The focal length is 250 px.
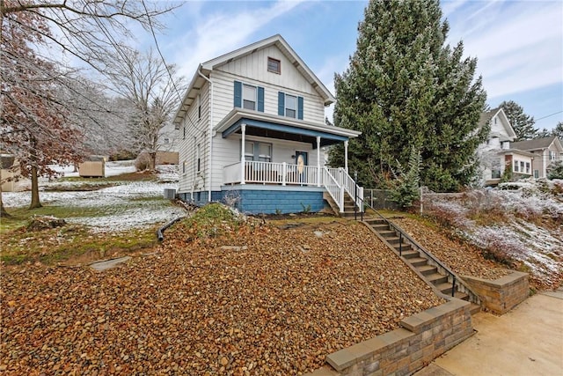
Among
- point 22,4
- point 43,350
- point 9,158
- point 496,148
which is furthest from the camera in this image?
point 496,148

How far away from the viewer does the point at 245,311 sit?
3.93 m

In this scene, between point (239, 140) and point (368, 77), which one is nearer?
point (239, 140)

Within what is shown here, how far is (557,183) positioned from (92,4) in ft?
66.9

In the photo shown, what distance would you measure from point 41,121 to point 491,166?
29.5 metres

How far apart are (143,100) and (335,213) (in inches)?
895

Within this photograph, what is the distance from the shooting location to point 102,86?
204 inches

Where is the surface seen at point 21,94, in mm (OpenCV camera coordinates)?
(-4857, -1742, 4742)

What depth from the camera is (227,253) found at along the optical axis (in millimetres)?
5449

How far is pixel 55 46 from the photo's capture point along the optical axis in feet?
14.6

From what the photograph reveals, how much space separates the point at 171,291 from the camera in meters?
4.06

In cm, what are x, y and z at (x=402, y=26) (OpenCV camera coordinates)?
(673, -896, 1412)

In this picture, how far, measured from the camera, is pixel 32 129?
4848mm

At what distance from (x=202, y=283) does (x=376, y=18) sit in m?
17.3

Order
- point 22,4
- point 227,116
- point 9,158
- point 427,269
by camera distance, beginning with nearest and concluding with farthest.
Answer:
point 22,4
point 427,269
point 227,116
point 9,158

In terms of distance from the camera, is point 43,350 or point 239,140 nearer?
point 43,350

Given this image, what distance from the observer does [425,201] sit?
34.2 ft

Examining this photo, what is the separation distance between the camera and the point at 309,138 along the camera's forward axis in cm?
1209

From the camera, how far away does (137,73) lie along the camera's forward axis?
5160mm

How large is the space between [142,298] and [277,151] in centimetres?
882

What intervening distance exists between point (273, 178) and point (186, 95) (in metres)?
6.77

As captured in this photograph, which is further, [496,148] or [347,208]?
[496,148]

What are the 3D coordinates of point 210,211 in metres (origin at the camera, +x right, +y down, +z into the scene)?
(-2.04, 0.69, 7.33)
